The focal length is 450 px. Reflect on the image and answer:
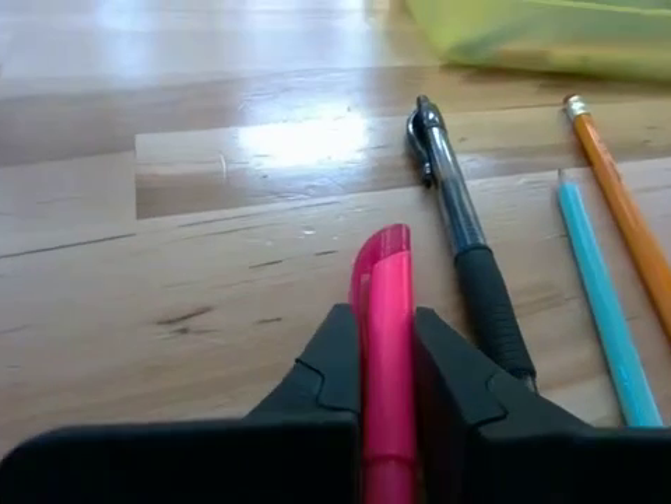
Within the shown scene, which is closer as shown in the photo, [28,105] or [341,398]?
[341,398]

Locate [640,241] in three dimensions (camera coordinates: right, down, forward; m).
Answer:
(0.095, -0.003, 0.135)

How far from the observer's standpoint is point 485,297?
0.350ft

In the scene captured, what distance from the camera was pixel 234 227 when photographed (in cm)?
12.6

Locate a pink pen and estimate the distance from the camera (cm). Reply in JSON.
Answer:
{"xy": [385, 273], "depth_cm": 9.5}

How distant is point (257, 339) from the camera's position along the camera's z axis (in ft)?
0.35

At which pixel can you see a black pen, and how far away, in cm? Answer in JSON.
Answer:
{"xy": [462, 238], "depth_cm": 11.8}

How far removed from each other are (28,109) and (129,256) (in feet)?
0.24

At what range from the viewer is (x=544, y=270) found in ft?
0.41

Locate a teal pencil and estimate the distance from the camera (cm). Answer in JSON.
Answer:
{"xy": [594, 300], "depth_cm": 12.0}

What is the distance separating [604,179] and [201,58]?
15.7cm

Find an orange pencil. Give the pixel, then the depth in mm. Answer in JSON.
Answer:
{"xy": [643, 266], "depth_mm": 131}

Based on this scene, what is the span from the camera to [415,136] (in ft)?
0.51

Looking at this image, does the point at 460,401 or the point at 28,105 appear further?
the point at 28,105

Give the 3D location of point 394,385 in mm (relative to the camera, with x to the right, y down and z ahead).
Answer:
(11, 24, 79)

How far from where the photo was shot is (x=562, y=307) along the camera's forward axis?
0.12 meters

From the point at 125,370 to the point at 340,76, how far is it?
136mm

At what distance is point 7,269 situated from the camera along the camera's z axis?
0.363 ft

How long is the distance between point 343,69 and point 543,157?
8.6 centimetres

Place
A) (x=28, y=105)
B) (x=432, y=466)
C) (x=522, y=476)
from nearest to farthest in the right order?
(x=522, y=476) < (x=432, y=466) < (x=28, y=105)

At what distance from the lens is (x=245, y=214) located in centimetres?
13.0
